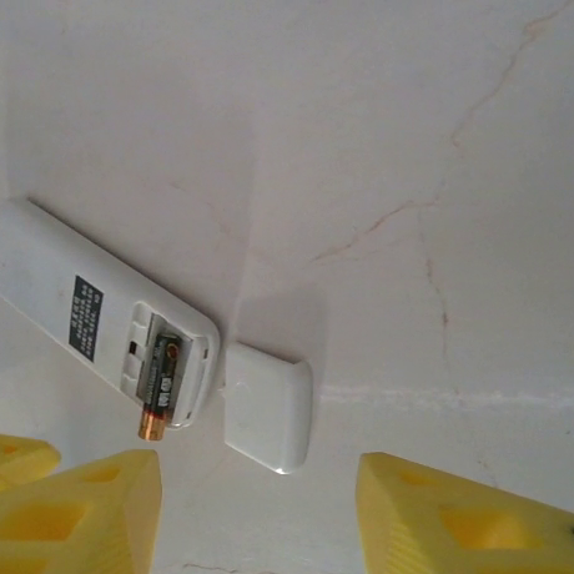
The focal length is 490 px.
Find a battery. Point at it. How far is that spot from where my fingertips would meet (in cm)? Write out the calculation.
Where the fingertips would meet: pixel (259, 474), depth: about 9.4 cm
Battery: pixel (159, 393), depth: about 19.6 cm
Ahead = object depth - fingertip depth = 19.6 - 9.4 = 10.2 cm
Right of the fingertips: about -3.9 cm
Down from the fingertips: about 0.4 cm
Distance = sqrt(ahead^2 + right^2 + down^2) = sqrt(10.2^2 + (-3.9)^2 + 0.4^2) = 10.9 cm
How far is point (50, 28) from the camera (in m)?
0.20
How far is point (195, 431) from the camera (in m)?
0.22
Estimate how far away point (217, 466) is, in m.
0.22
